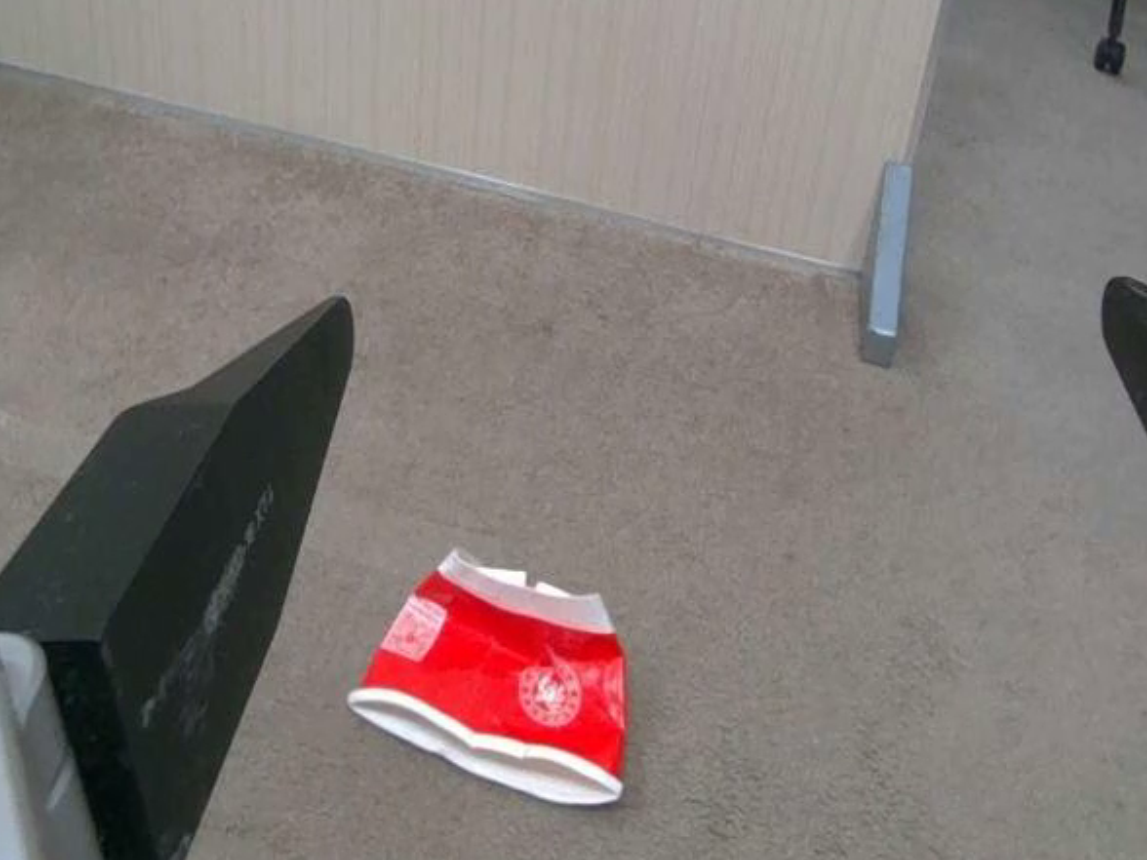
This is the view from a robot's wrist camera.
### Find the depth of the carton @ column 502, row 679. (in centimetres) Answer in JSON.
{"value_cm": 58.1}

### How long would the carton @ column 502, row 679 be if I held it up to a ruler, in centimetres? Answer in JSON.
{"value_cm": 15.6}

